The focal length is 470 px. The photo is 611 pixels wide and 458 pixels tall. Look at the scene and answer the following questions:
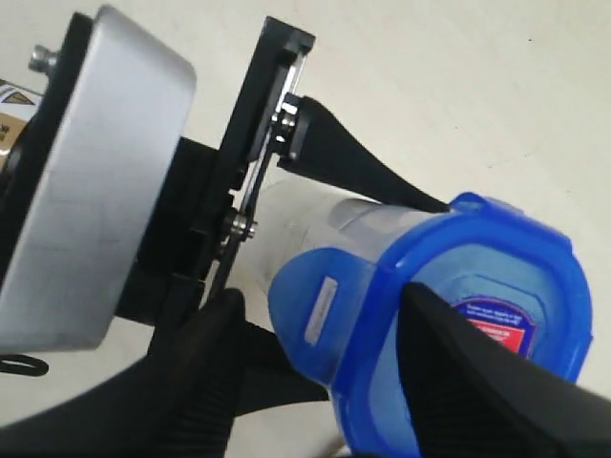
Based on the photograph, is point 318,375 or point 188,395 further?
point 318,375

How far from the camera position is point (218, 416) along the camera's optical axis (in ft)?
0.298

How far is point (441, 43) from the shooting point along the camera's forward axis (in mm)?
321

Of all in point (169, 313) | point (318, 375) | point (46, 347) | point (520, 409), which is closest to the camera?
point (520, 409)

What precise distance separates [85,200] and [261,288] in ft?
0.652

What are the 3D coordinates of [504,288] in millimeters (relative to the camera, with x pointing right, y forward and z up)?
(56, 133, -22)

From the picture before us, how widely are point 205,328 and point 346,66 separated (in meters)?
0.264

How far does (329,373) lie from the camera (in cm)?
12.9

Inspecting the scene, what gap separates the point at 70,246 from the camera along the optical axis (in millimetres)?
106

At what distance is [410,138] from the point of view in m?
0.311

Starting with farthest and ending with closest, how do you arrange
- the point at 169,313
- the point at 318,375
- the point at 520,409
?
the point at 169,313
the point at 318,375
the point at 520,409

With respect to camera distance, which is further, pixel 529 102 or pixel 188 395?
pixel 529 102

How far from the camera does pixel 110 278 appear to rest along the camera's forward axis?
0.115 meters

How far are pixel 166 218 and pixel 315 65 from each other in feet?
0.652

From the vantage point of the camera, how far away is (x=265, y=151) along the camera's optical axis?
0.167m

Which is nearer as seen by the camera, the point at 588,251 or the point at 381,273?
the point at 381,273

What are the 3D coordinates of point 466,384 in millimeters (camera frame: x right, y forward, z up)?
(25, 73, -27)

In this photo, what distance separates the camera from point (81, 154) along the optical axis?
10.2 centimetres

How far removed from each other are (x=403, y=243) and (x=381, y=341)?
2.6 cm

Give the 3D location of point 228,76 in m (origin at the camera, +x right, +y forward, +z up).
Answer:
(-0.052, 0.323, 0.092)

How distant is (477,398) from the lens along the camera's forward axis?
0.224ft

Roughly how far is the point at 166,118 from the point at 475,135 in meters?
0.247

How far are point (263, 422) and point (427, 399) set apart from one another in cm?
21.7
